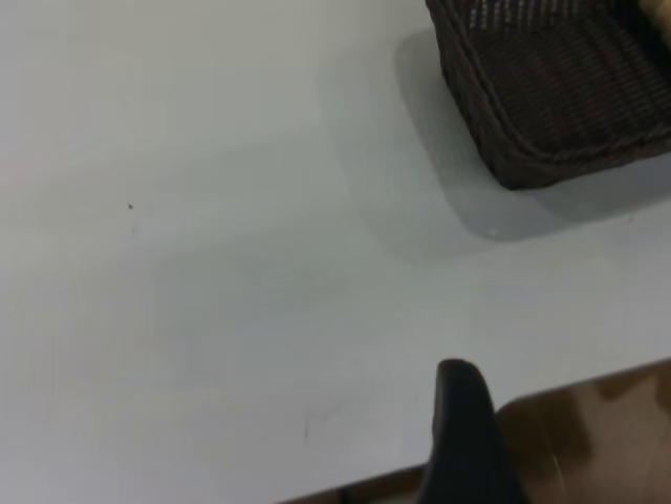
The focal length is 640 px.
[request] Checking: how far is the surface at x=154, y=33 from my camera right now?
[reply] 54.6 cm
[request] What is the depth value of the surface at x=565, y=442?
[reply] 101.2 cm
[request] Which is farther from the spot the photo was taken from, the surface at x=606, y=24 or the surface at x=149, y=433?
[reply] the surface at x=606, y=24
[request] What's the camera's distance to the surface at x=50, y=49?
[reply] 53.8 cm
